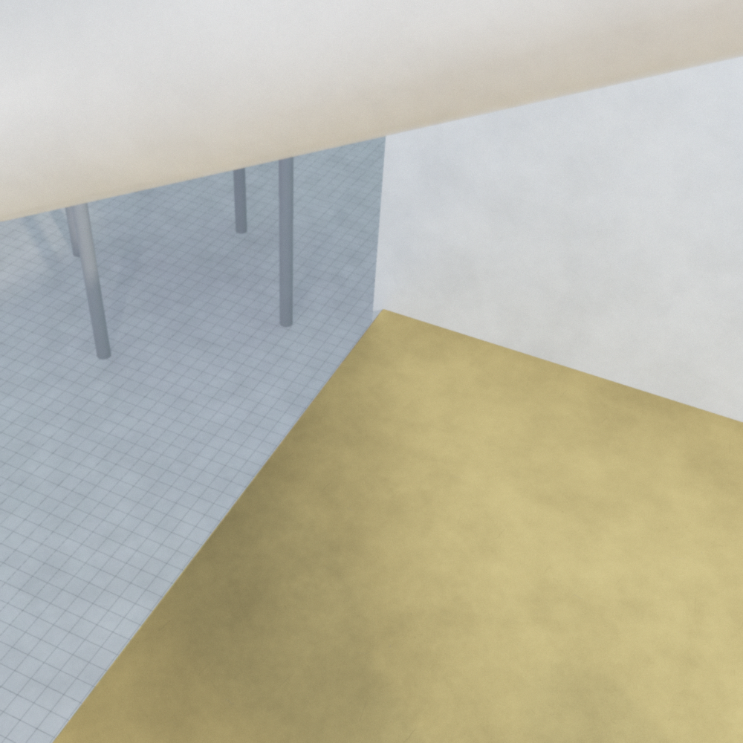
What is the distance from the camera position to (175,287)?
2079 millimetres

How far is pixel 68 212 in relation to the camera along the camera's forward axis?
206.9 cm

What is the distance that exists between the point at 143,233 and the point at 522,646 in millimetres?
1760

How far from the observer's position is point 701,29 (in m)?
0.158

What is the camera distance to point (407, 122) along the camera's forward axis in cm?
19.9

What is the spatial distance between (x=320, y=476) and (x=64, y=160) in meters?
0.588

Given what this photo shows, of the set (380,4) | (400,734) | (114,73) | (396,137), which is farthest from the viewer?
(396,137)

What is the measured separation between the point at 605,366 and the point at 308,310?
3.904 feet

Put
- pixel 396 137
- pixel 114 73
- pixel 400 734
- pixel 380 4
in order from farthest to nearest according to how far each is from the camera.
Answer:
pixel 396 137, pixel 400 734, pixel 114 73, pixel 380 4

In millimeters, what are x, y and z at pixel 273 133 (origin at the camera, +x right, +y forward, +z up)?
(-22, 207, 53)

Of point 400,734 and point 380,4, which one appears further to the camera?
point 400,734

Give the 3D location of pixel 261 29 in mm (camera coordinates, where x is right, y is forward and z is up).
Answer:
(-22, 185, 67)

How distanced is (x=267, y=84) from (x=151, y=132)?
0.120 feet

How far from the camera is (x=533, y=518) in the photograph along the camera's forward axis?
0.780 m

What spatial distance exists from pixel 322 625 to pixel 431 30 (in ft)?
1.892

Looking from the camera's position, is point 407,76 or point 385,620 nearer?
point 407,76

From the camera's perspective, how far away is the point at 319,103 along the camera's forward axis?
0.634ft

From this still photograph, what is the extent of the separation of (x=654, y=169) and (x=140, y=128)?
2.110ft

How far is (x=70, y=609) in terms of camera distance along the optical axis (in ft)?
4.701

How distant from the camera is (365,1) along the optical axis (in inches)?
6.79

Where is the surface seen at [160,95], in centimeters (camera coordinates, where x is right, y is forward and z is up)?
(-4.6, 20.5, 6.0)

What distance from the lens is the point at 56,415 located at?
1750 millimetres

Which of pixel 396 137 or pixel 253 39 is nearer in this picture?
pixel 253 39
